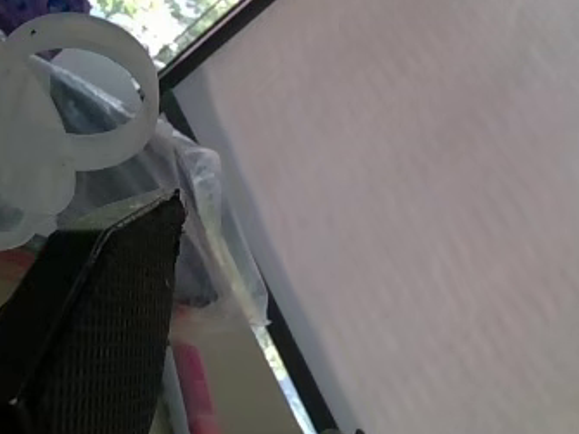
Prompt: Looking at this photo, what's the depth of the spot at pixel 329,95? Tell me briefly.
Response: It's 36.1 in away.

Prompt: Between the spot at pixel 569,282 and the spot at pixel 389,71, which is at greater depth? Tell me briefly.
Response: I'd go with the spot at pixel 389,71.

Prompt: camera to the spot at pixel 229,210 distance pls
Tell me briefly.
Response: Looks like 24.6 in.

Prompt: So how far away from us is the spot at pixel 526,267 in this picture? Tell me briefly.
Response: About 29.7 in.

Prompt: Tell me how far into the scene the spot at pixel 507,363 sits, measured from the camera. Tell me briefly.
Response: Close to 29.7 in.

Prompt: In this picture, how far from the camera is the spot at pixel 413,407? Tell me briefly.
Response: Around 32.0 in.

